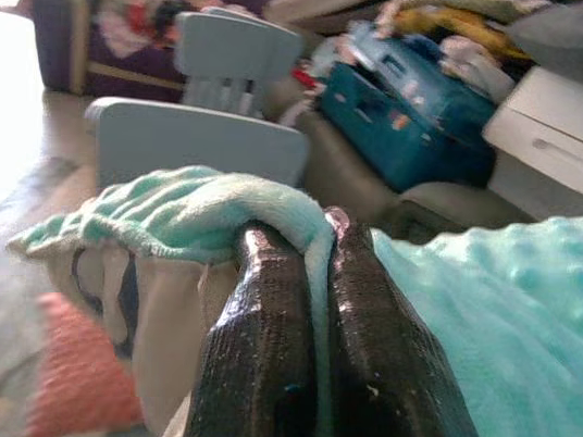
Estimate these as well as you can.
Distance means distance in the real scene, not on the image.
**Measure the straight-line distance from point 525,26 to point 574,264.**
Looks like 40.5 in.

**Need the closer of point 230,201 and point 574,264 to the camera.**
Pretty sure it's point 230,201.

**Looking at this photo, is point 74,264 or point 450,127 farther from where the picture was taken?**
Point 450,127, by depth.

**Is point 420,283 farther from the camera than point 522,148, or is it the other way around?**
Probably point 522,148.

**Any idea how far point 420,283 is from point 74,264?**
About 5.0 in, straight-line.

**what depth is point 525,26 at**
About 38.6 in.

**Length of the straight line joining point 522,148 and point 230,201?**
About 40.8 in.

